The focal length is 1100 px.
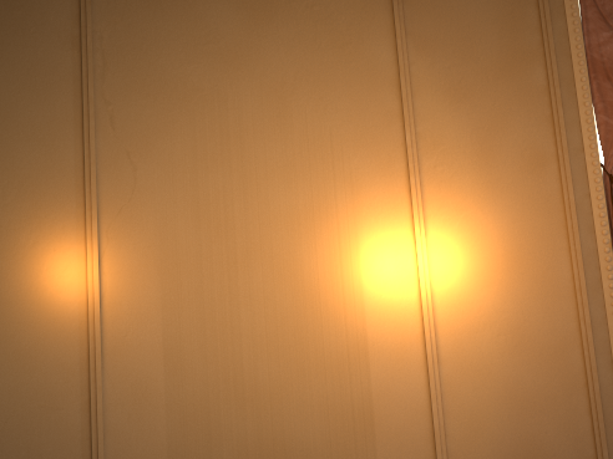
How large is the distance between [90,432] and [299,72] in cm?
179

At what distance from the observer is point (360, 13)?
5.01 meters

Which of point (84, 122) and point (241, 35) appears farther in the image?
point (241, 35)

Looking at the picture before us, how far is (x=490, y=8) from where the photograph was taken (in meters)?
4.97

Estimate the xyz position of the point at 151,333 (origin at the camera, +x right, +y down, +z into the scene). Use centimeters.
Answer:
(-62, 42, 448)

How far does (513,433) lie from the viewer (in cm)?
451

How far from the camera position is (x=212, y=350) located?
178 inches

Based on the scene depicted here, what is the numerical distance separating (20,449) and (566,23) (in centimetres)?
291

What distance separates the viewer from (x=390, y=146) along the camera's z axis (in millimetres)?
4851

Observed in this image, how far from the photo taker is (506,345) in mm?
4597

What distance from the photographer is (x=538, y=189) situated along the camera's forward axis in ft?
15.5

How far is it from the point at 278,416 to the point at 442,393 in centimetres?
69

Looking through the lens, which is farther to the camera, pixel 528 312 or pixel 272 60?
pixel 272 60

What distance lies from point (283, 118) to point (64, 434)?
5.31 ft

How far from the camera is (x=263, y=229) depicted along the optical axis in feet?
15.5

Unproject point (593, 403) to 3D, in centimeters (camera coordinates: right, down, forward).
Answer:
(118, 72, 446)

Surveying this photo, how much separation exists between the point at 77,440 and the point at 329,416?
1.00m

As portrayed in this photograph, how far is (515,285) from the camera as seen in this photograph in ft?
15.3

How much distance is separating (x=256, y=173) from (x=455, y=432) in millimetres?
1384

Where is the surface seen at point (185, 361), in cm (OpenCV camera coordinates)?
(-49, 53, 449)

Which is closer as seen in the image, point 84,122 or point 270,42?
point 84,122
